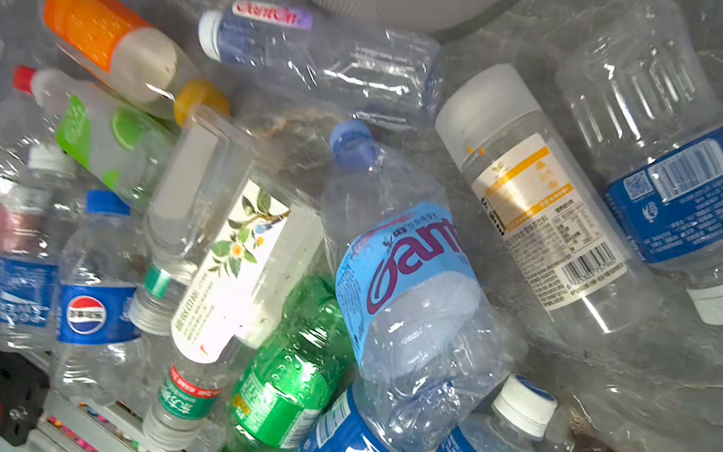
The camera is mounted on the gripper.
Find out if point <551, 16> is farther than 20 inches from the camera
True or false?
False
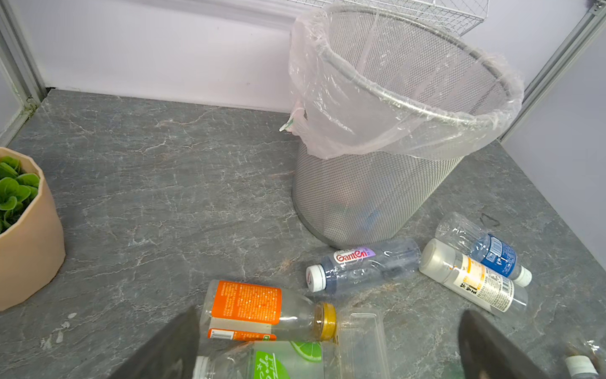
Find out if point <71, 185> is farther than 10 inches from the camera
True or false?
True
